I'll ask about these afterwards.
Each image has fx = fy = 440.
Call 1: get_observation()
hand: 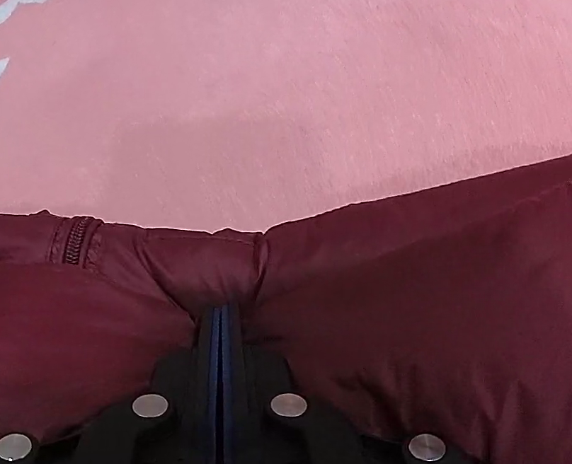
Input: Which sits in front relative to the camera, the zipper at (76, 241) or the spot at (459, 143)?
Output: the zipper at (76, 241)
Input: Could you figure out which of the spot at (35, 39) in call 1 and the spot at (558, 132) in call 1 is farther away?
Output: the spot at (35, 39) in call 1
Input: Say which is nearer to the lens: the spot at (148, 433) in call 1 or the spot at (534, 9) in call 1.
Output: the spot at (148, 433) in call 1
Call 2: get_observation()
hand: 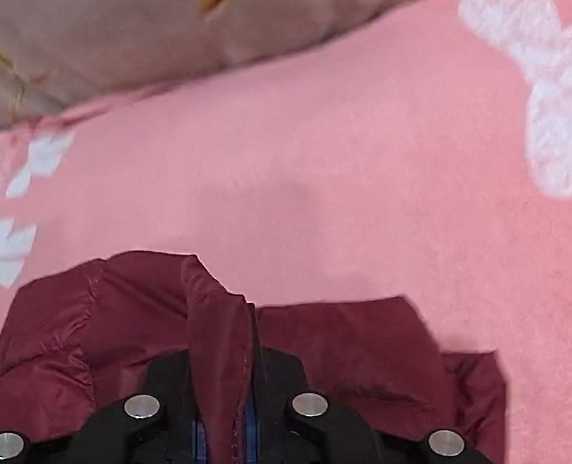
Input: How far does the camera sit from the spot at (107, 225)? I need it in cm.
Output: ~39.7cm
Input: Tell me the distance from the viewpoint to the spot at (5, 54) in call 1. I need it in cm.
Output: ~27.2cm
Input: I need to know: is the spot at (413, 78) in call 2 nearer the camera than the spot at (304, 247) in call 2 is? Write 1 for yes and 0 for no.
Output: 0
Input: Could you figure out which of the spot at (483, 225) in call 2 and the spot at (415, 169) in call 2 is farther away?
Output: the spot at (415, 169) in call 2
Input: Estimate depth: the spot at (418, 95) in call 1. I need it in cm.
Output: ~18.3cm
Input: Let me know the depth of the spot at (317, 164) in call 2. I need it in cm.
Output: ~33.8cm
